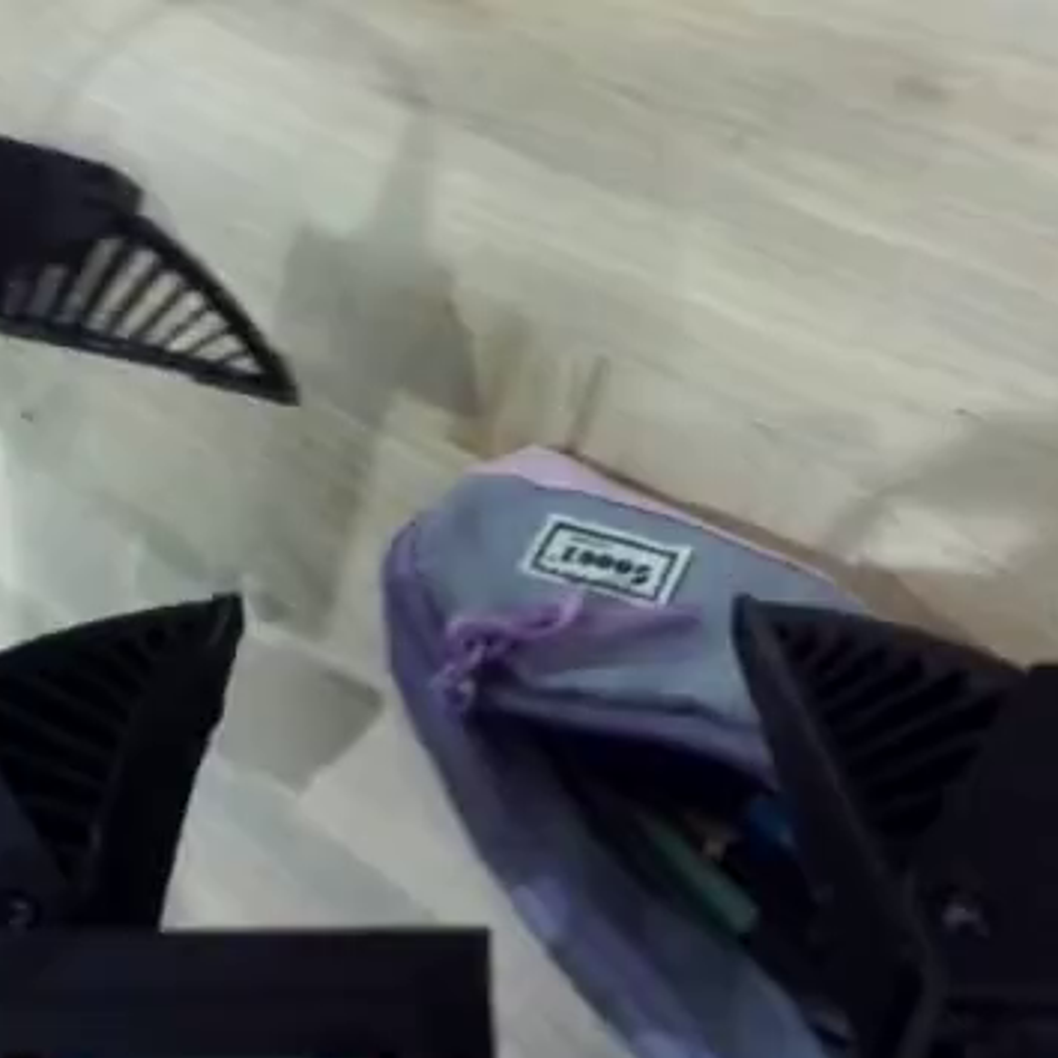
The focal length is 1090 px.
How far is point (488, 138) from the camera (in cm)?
35.2
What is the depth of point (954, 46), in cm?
29.1
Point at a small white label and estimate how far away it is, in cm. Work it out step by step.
Location: (587, 554)
Endpoints: (534, 541), (678, 578)
Span in pixels = sqrt((678 - 534)^2 + (578 - 541)^2) = 149 px
Actual span ≈ 3.8 cm
Distance from the camera = focal length * actual span / span in pixels = 1090 * 3.8 / 149 = 27.8 cm
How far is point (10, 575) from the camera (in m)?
0.443
